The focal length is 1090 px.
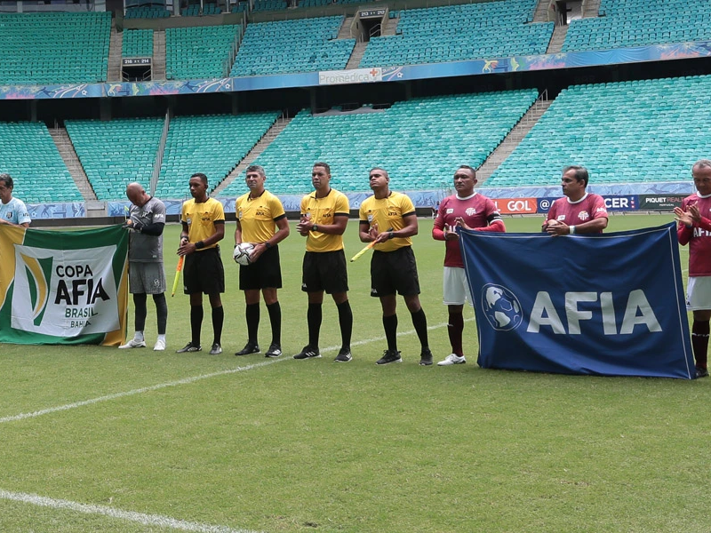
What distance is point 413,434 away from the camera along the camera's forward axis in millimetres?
6994

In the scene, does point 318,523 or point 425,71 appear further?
point 425,71

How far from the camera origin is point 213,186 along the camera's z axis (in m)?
49.0

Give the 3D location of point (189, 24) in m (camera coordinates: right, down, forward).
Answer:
(-9.03, -13.16, 58.79)

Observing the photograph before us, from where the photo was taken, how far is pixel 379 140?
4946cm

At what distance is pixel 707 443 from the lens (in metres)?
6.58

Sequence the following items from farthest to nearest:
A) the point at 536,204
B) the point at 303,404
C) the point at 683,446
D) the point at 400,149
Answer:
the point at 400,149 → the point at 536,204 → the point at 303,404 → the point at 683,446

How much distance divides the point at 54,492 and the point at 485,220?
18.7ft

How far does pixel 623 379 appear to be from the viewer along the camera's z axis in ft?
29.2

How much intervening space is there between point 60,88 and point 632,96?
2637 cm

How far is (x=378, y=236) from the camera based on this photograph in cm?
1008

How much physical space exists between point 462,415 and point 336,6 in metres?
51.8

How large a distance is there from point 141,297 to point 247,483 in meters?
6.22

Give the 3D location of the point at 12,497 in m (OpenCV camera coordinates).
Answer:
(-1.79, 1.21, 5.59)

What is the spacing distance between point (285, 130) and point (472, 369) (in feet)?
144

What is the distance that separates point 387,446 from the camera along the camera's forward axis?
668 cm

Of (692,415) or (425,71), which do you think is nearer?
(692,415)

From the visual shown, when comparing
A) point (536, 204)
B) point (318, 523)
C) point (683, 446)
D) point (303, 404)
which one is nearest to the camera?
point (318, 523)

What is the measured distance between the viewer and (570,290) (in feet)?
30.4

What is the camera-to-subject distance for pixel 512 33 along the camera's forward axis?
51073 millimetres

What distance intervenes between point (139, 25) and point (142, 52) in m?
3.43

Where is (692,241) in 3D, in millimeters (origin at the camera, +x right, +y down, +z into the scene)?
(2668, -201, 8819)

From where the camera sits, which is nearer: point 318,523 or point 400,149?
point 318,523
